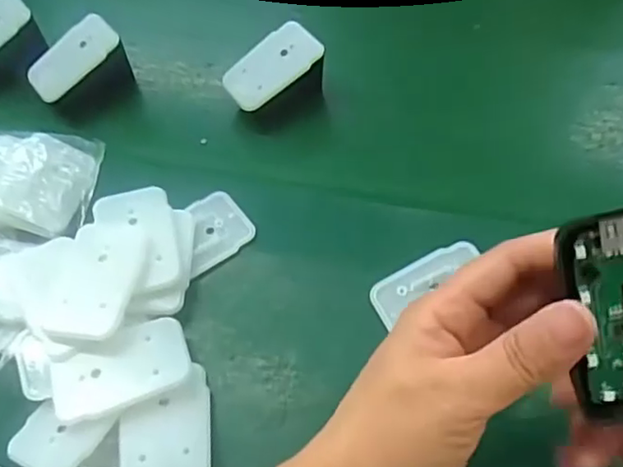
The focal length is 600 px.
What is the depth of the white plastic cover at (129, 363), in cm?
30.6
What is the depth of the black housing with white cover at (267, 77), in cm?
42.2
